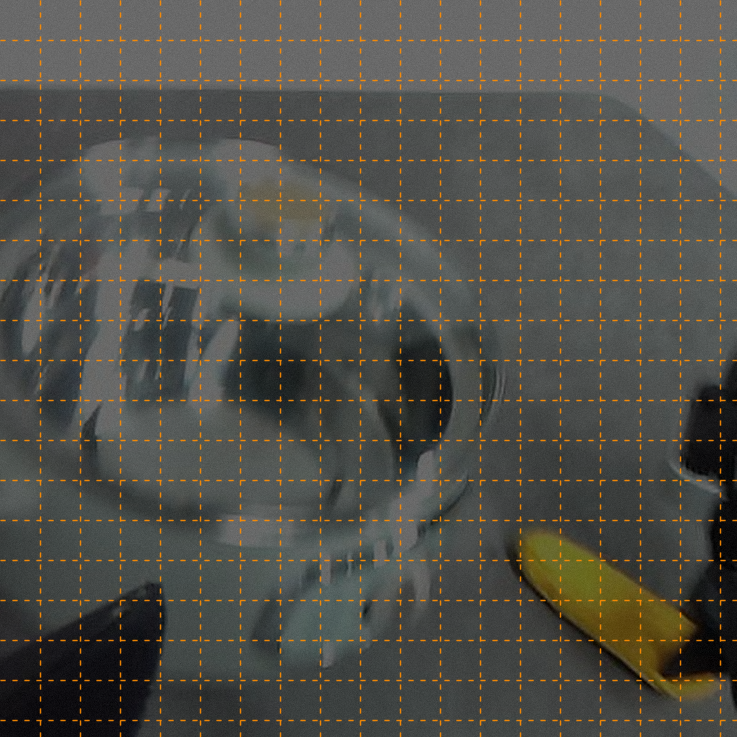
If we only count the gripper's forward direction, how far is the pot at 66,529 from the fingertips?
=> 16.9 cm
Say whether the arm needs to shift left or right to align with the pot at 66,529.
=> Left
